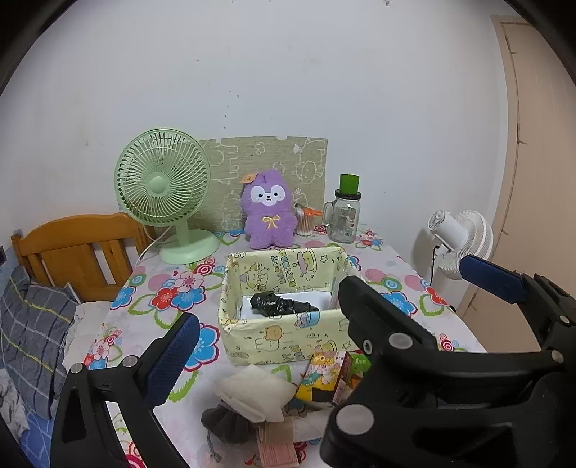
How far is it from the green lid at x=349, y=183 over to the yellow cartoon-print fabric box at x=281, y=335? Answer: The segment joining the green lid at x=349, y=183 and the yellow cartoon-print fabric box at x=281, y=335 has a length of 43.7 cm.
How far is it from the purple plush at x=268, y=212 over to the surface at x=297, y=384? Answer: The segment joining the purple plush at x=268, y=212 and the surface at x=297, y=384 has a length of 41.0 cm.
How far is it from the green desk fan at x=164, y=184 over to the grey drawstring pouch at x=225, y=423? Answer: The segment joining the green desk fan at x=164, y=184 and the grey drawstring pouch at x=225, y=423 has a length of 40.8 cm.
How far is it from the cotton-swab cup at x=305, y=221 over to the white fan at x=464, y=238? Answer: The segment joining the cotton-swab cup at x=305, y=221 and the white fan at x=464, y=238 has a length of 60.7 cm.
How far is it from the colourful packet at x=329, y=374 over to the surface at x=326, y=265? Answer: The segment joining the colourful packet at x=329, y=374 and the surface at x=326, y=265 has a length of 19.9 cm.
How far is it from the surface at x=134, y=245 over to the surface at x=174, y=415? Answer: The segment joining the surface at x=134, y=245 and the surface at x=174, y=415 has a length of 62.3 cm.
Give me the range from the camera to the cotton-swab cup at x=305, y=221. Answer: Seen from the camera, the cotton-swab cup at x=305, y=221 lies at a depth of 62.7 cm.
